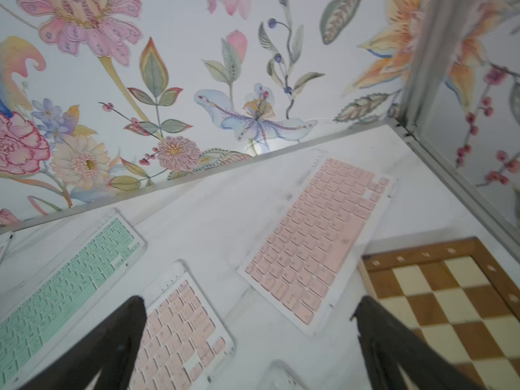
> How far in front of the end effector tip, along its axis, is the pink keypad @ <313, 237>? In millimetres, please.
186
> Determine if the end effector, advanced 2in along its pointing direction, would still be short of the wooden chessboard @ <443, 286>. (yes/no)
Yes.
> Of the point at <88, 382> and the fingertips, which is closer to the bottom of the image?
The point at <88, 382>.
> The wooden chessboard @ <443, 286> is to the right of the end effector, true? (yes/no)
Yes.
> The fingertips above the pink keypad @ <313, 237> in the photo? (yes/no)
No.
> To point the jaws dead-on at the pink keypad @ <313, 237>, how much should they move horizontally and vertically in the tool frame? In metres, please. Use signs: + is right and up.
+0.089, -0.110
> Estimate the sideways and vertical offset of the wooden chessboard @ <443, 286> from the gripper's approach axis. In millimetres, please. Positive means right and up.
+193, -92
